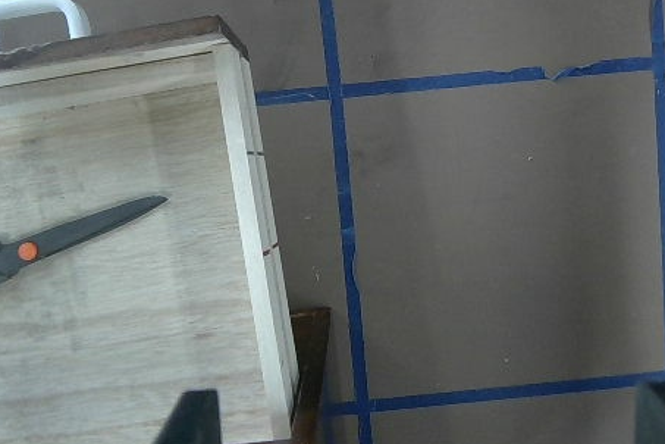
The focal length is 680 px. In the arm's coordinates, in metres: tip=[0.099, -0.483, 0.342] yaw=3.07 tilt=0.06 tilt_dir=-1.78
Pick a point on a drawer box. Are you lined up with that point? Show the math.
Drawer box: pixel (68, 362)
Where the gripper would land: (387, 211)
Error right in the image ≈ -0.185 m
Error up in the image ≈ -0.067 m
Image right, in the arm's axes = (cos(yaw), sin(yaw)) = (cos(3.07), sin(3.07)) = (-0.997, 0.072)
Image up, in the arm's axes = (-sin(yaw), cos(yaw)) = (-0.072, -0.997)
Move = error right * image right + error up * image up = -0.185 * (-0.997, 0.072) + (-0.067) * (-0.072, -0.997) = (0.189, 0.053) m
New position = tip + move = (0.099, -0.483) + (0.189, 0.053) = (0.288, -0.430) m
Distance to move = sqrt(0.189^2 + 0.053^2) = 0.196 m
Lined up (within 0.02 m)? 0.196 >= 0.02, so no
